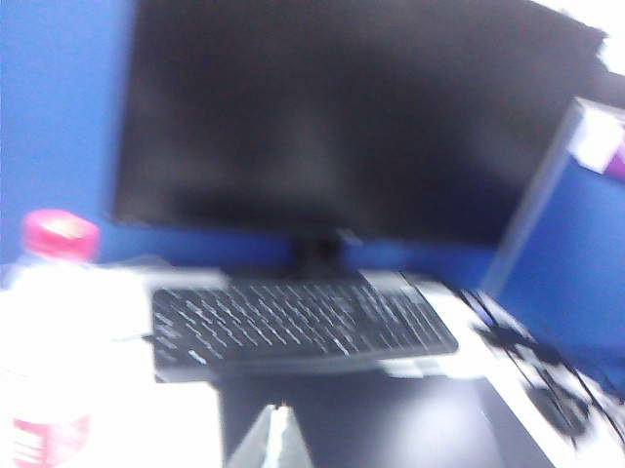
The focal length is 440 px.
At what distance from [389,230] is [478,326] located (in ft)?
0.854

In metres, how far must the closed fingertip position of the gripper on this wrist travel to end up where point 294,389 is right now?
0.405

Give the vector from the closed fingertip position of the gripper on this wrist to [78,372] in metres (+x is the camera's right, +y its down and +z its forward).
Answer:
(-0.156, 0.056, 0.208)

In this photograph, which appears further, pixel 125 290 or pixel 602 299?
pixel 602 299

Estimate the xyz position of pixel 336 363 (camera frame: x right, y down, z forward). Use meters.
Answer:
(0.020, 0.160, 0.554)

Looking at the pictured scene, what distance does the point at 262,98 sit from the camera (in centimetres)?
47.5

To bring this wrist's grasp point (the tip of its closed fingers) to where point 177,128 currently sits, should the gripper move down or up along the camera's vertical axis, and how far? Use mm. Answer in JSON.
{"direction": "up", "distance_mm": 149}

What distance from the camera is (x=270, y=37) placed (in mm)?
447

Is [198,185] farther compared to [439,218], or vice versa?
[439,218]

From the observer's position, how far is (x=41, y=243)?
0.893 ft

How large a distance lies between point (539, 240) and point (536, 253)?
3.0 centimetres

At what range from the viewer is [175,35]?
0.415m

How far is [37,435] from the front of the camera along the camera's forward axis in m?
0.305

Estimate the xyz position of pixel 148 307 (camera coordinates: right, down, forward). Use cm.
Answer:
(-20.8, 8.8, 54.0)

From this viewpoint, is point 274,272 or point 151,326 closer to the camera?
point 151,326

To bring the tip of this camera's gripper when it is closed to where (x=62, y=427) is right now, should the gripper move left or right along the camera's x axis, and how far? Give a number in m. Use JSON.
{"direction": "left", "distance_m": 0.171}

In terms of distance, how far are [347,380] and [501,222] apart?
386 mm

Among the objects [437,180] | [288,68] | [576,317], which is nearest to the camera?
[288,68]

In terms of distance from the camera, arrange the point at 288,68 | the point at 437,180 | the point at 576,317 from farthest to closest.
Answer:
the point at 576,317 > the point at 437,180 > the point at 288,68

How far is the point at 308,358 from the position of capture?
1.766 feet

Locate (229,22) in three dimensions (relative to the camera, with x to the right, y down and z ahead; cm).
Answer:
(-8.7, -20.3, 42.6)

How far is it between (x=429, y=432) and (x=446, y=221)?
1.034 ft

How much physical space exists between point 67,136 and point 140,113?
15.8 cm

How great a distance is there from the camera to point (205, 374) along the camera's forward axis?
1.580ft

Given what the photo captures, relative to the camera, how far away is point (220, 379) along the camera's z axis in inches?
18.53

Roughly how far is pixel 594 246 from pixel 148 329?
78.6cm

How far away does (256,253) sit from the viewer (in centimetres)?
72.8
